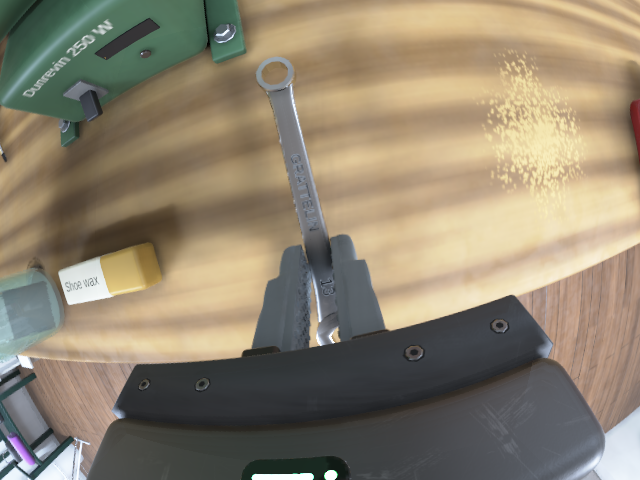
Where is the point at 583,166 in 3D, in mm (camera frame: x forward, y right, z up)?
(161, 220, 61)

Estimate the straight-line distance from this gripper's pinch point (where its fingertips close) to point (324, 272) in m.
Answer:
0.009

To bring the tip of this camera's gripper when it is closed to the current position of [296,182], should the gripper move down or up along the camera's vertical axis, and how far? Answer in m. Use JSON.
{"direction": "up", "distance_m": 0.038}

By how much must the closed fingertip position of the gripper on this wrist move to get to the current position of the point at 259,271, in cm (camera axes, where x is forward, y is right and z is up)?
(3.9, -4.1, -1.3)

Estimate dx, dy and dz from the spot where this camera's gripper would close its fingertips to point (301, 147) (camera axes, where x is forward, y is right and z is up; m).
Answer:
(-0.011, -0.010, 0.056)

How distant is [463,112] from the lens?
0.17 metres

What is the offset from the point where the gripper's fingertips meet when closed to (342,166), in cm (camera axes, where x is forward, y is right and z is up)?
(2.5, 1.4, 5.5)

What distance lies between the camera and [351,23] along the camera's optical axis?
0.16 metres

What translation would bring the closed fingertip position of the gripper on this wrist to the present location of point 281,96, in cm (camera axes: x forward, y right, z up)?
(-1.5, -2.1, 8.5)

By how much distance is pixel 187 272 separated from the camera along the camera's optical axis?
19.6 cm

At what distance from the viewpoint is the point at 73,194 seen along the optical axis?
195 millimetres

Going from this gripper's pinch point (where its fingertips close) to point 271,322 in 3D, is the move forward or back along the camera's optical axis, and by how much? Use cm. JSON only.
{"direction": "back", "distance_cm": 5.7}

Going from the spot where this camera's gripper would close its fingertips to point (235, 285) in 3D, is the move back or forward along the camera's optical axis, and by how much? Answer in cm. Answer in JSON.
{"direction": "forward", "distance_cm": 4.2}

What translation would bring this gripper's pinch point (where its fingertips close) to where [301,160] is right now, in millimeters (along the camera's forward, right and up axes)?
(-10, -10, 49)

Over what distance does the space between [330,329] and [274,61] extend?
151 millimetres

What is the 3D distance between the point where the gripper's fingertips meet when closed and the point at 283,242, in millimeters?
43

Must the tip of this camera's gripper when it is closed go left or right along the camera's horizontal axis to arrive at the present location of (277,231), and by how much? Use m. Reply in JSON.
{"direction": "left", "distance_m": 0.028}

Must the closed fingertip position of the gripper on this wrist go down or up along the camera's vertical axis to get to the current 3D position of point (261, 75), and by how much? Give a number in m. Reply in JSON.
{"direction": "up", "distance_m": 0.097}
